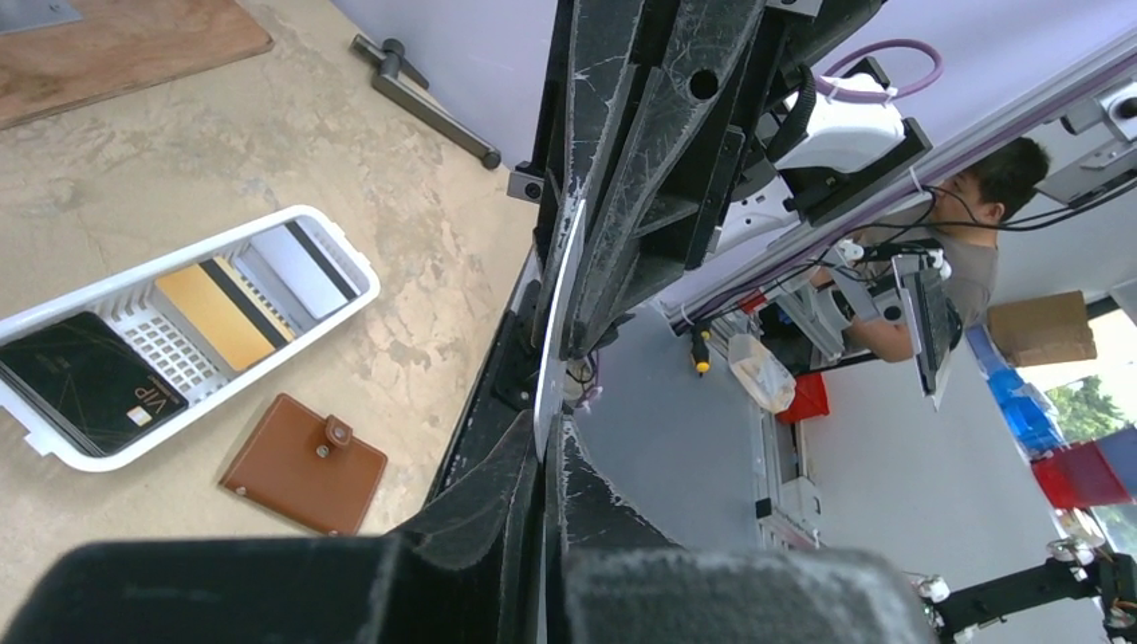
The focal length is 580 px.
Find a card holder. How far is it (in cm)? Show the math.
Position in the image: (306, 470)
Opposite edges: (250, 438), (372, 497)
Size in pixels = sqrt((372 - 250)^2 + (497 - 438)^2) = 136 px
Real size ≈ 10.2 cm
Distance = focal length * real size / size in pixels = 580 * 10.2 / 136 = 43.5 cm
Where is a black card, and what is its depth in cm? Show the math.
Position in the image: (73, 365)
Opposite edges: (35, 331), (142, 433)
Size in pixels = sqrt((142 - 35)^2 + (433 - 331)^2) = 148 px
Real size ≈ 8.6 cm
Distance = focal length * real size / size in pixels = 580 * 8.6 / 148 = 33.7 cm
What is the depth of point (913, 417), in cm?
271.8
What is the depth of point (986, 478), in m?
2.33
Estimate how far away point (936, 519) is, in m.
2.36
